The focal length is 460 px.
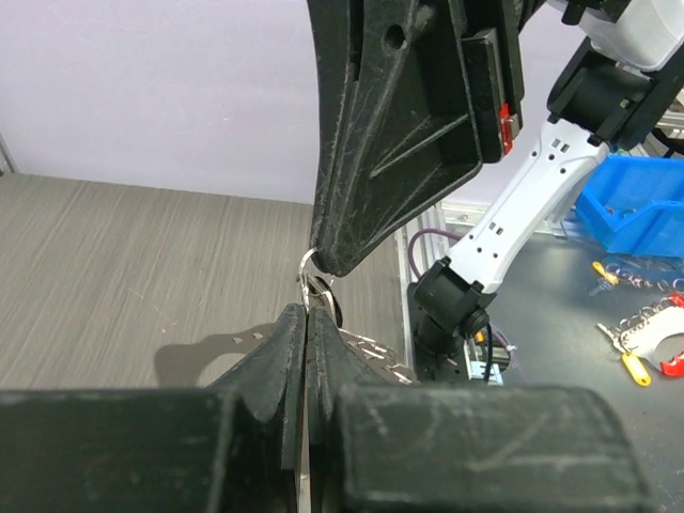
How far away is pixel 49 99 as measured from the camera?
0.728m

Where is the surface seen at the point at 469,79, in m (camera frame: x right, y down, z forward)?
(0.047, -0.065, 0.174)

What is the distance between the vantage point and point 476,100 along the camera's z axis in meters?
0.178

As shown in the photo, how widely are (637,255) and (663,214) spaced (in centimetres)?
9.6

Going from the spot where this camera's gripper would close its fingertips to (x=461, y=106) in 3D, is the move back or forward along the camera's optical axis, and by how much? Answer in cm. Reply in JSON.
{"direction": "forward", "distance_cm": 2.9}

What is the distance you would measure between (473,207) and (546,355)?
304mm

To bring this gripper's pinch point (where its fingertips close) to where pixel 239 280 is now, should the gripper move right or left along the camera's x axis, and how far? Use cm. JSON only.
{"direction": "left", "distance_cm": 14.3}

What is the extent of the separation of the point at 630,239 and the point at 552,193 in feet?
1.327

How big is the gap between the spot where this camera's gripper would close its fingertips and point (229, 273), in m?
0.574

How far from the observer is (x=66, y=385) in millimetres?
543

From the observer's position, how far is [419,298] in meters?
0.571

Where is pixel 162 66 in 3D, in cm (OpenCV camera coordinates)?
(-27.5, -29.1, 68.9)

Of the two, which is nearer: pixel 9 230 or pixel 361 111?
pixel 361 111

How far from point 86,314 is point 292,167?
0.407m

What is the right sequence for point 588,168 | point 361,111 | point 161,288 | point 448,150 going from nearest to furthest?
point 361,111
point 448,150
point 588,168
point 161,288

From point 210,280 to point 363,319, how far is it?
0.237m

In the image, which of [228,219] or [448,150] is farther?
[228,219]

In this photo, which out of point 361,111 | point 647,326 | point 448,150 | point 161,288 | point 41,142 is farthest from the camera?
point 41,142

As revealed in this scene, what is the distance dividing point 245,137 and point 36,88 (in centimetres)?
34.5

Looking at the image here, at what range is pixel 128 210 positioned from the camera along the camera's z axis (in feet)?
2.519

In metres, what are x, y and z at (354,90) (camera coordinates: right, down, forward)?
(0.004, -0.058, 0.163)

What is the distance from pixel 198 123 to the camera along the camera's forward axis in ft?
2.475

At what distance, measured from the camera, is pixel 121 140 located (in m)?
0.778

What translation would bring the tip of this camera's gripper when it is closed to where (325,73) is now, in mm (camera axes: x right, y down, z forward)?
(6, -87, 24)

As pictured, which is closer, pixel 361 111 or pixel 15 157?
pixel 361 111

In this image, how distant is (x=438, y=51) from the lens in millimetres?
168

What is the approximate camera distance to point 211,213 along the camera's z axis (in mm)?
788
